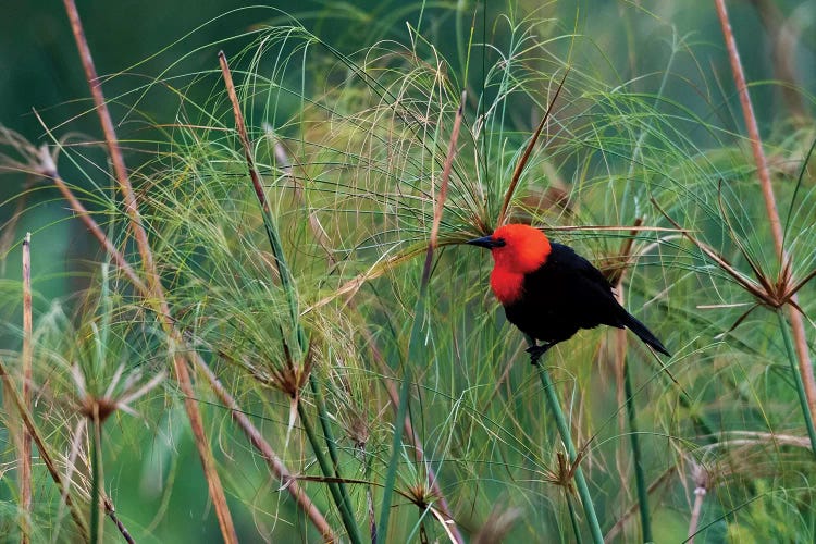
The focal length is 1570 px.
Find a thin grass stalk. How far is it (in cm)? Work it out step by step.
Pixel: (293, 304)
Edge pixels: (219, 51), (354, 539)
Apparent size = √((354 − 219)² + (539 − 51)²) = 506 px
True size ≈ 50.0 cm
Depth = focal length × true size ÷ apparent size = 1570 × 50.0 ÷ 506 = 155.1 cm
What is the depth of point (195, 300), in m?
1.697
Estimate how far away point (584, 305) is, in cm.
181.9
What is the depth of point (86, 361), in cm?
149.6
